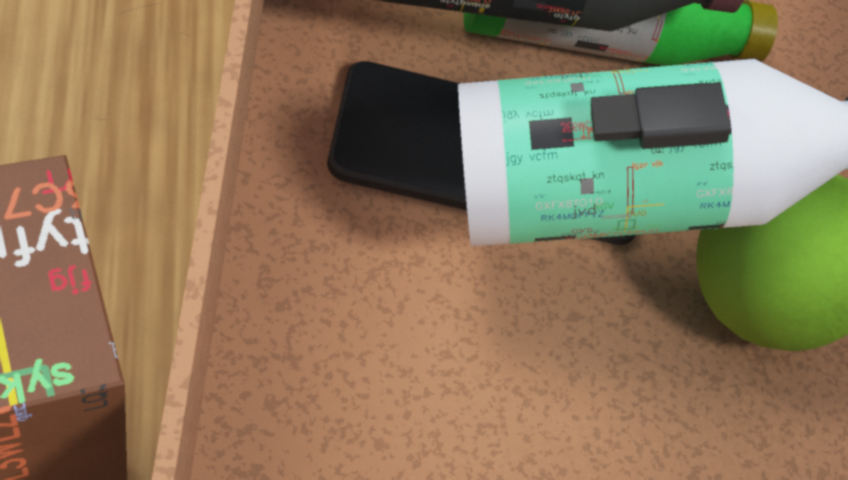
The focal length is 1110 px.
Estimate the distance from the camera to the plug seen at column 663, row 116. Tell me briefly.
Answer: It's roughly 384 mm from the lens.
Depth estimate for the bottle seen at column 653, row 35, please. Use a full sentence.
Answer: The camera is 539 mm from the bottle seen at column 653, row 35.
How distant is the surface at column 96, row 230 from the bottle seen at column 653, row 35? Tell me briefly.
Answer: Roughly 277 mm.
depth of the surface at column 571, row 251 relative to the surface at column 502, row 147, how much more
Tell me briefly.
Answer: The surface at column 571, row 251 sits 97 mm further back.
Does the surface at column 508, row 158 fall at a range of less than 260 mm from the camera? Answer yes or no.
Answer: No.
